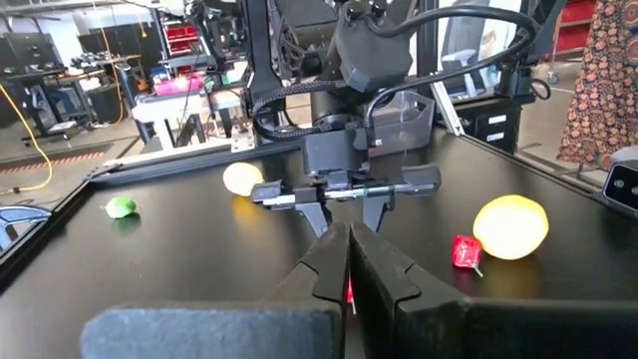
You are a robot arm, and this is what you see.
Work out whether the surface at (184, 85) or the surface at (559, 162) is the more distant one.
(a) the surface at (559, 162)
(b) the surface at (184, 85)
a
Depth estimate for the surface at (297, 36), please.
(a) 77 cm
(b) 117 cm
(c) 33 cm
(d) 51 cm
c
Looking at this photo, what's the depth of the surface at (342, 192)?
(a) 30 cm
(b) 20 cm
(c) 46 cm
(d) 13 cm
a
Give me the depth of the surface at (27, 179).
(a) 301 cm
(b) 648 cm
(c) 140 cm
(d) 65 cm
a
